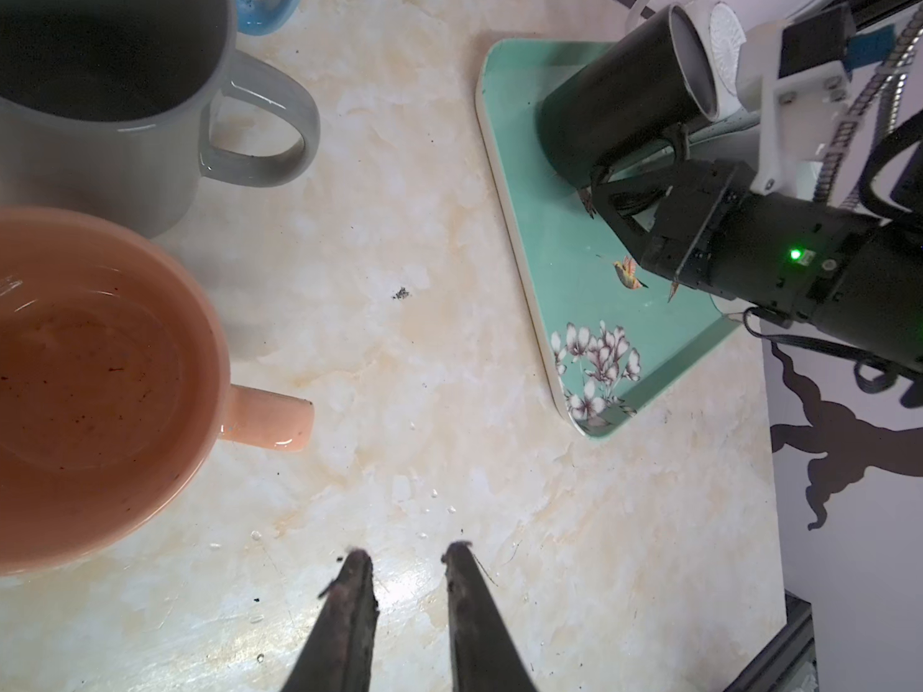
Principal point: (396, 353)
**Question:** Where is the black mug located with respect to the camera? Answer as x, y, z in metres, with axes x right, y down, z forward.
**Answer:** 0.161, -0.156, 0.295

